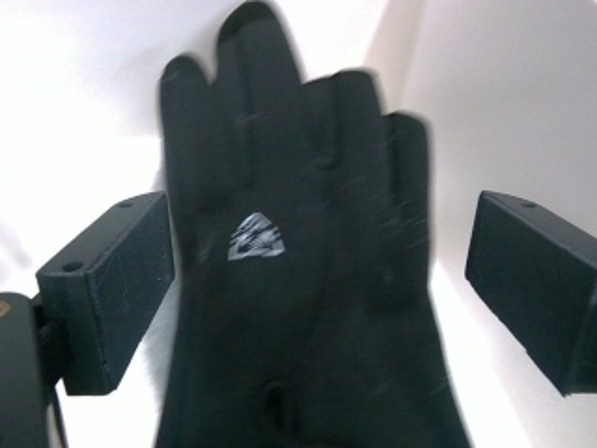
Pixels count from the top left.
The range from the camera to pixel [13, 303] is 6.8 centimeters.
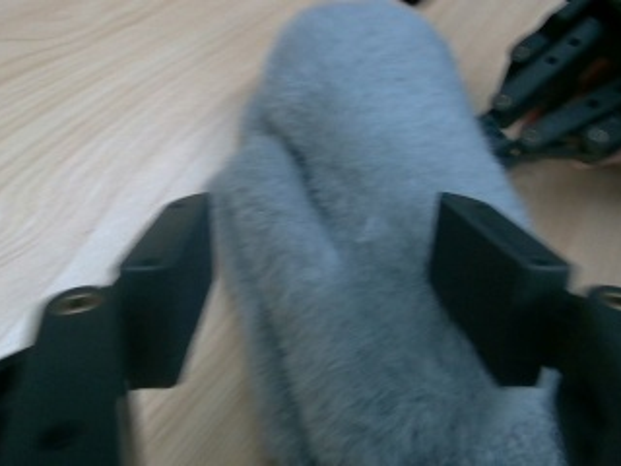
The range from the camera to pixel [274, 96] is 16.3 centimeters.
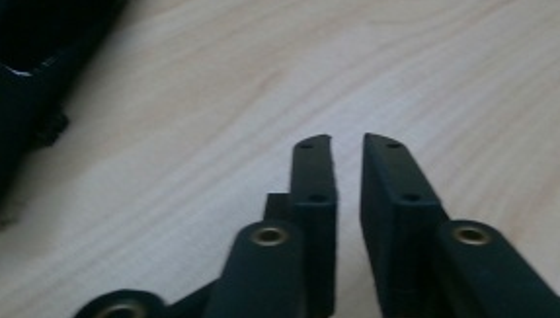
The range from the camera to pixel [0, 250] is 13.9 centimeters.
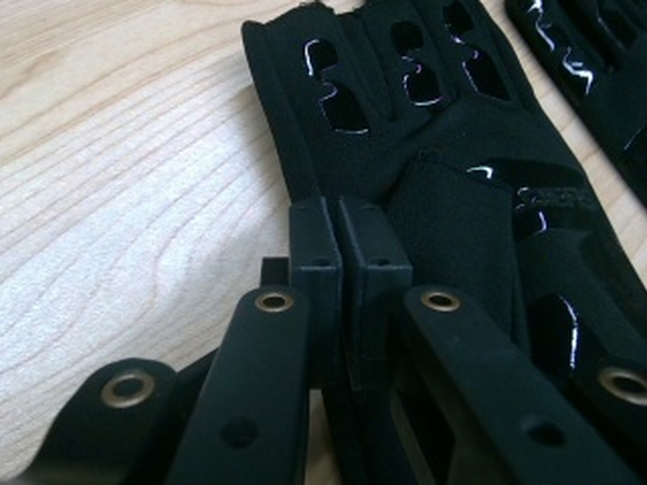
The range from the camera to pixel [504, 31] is 17.7 centimeters.
